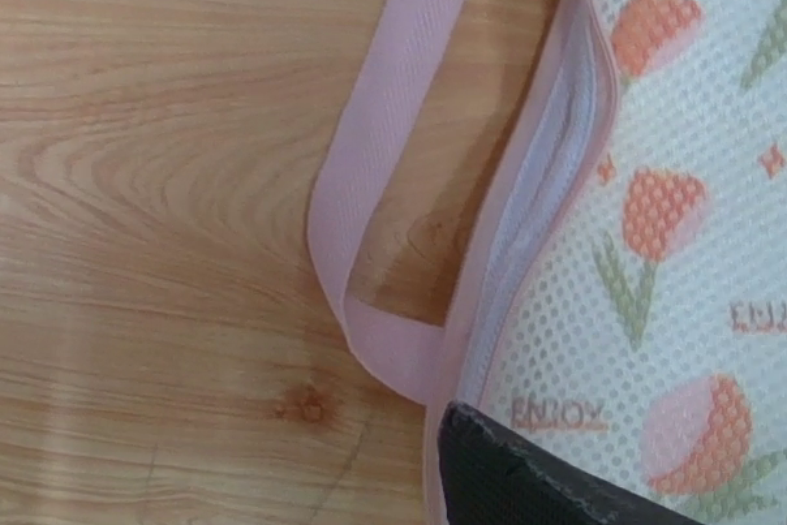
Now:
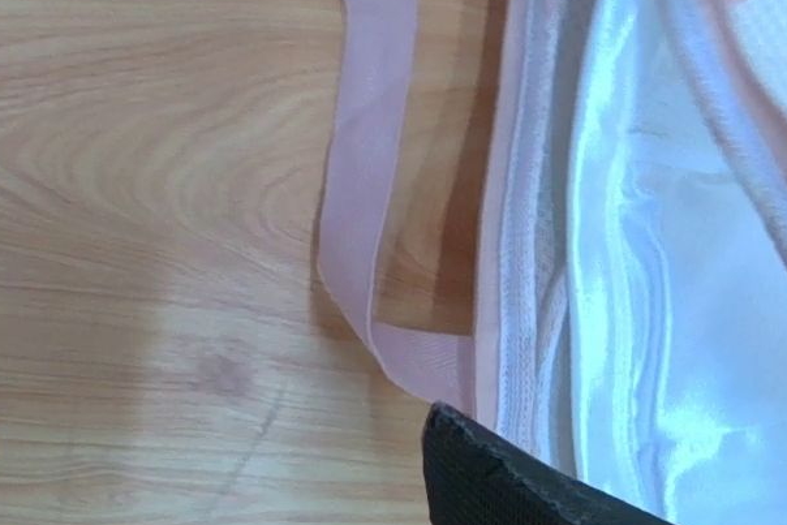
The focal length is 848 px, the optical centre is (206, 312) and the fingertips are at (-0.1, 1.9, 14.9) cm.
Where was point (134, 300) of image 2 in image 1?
[222, 324]
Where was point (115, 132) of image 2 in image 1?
[209, 157]
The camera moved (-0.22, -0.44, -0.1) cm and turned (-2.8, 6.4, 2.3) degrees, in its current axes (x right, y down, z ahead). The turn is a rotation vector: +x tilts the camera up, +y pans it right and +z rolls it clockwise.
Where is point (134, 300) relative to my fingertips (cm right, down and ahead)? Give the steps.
In image 1: (222, 324)
Lens distortion: small
Without the rotation = (222, 324) rotated by (2.8, -6.4, -2.3) degrees = (127, 284)
Shift in y = 284 - 300 = -16 px
Pixels from centre = 284 - 312 = -28 px
Depth = (focal length · move down - pixels from centre · move ahead) / shift = (848 · (-0.44) - (-28) · (-0.1)) / (-16) = (-373.12 - 2.8) / (-16) = -375.92 / (-16) = 23.5 cm
Right of the camera = (x - centre x) · depth / focal length = (134 - 206) · 23.5 / 848 = -2.0 cm
Down from the camera = (y - centre y) · depth / focal length = (300 - 312) · 23.5 / 848 = -0.3 cm
Offset = (right, down, depth) - fingertips = (-2.0, -0.3, 23.5) - (-0.1, 1.9, 14.9) = (-1.9, -2.2, 8.6) cm
Would the fingertips close on that exact spot? no
